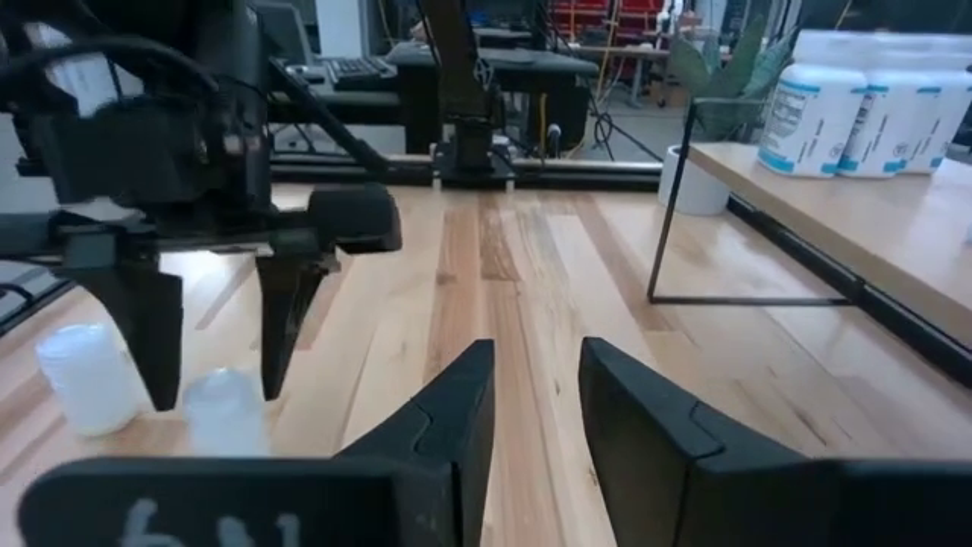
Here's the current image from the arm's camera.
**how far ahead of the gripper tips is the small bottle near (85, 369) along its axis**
13.9cm

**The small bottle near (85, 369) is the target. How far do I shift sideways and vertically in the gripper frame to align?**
23.4cm left, 8.5cm down

